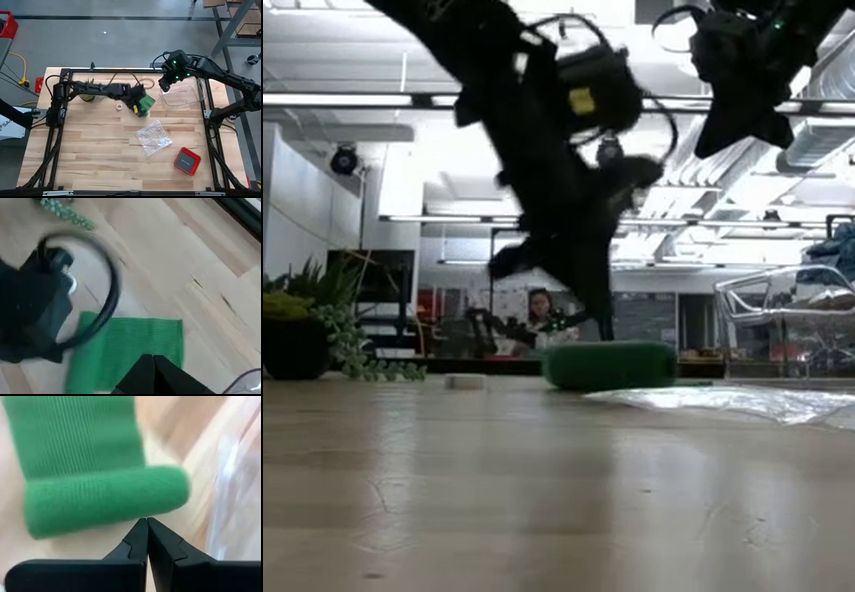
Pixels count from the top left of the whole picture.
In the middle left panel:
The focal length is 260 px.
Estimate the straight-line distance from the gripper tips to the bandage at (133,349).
9.6 in
